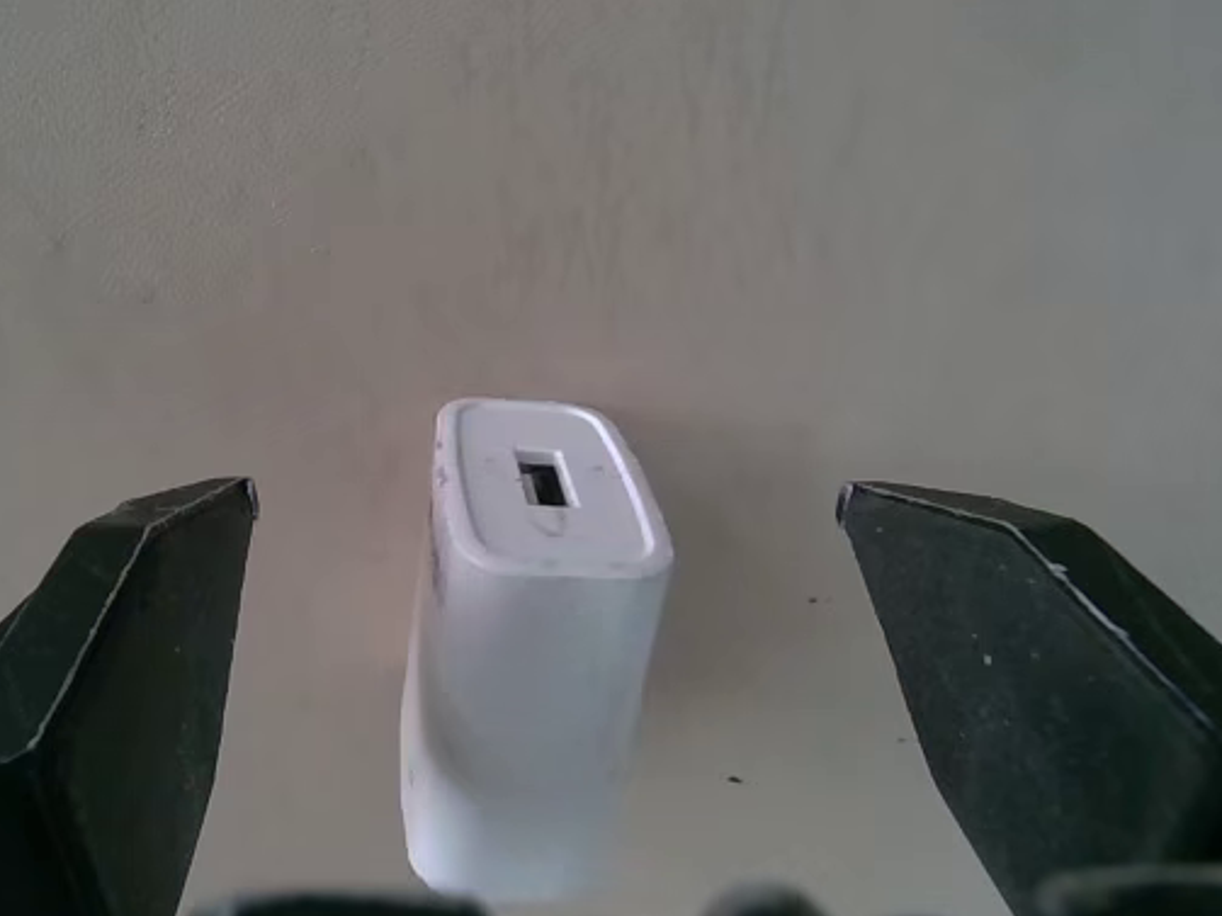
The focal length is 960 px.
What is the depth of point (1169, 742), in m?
0.06
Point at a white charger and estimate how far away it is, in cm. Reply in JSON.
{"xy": [533, 652], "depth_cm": 9.6}
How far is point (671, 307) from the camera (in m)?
0.13
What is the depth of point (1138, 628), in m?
0.07
